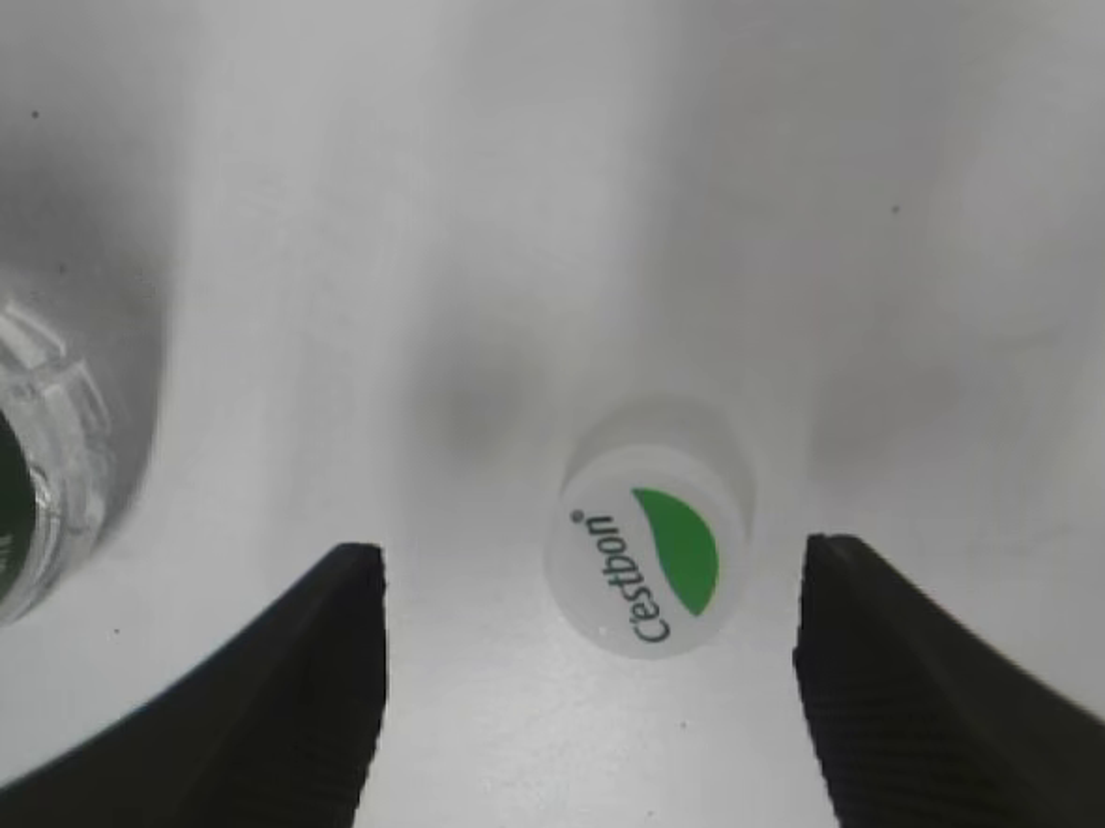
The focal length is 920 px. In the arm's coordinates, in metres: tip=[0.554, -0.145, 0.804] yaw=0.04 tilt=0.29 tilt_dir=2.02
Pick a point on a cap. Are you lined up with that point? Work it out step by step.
Cap: at (650, 544)
Where the gripper would land: (611, 547)
Offset right in the picture ≈ 0.006 m
Offset up in the picture ≈ 0.001 m
Picture right, in the arm's axes = (cos(yaw), sin(yaw)) = (cos(0.04), sin(0.04)) = (0.999, 0.040)
Picture up, in the arm's axes = (-sin(yaw), cos(yaw)) = (-0.040, 0.999)
Move = offset right * picture right + offset up * picture up = 0.006 * (0.999, 0.040) + 0.001 * (-0.040, 0.999) = (0.006, 0.001) m
Goal = tip + move = (0.554, -0.145) + (0.006, 0.001) = (0.560, -0.144) m
Distance to move = sqrt(0.006^2 + 0.001^2) = 0.006 m
Lined up (within 0.02 m)? 0.006 < 0.02, so yes
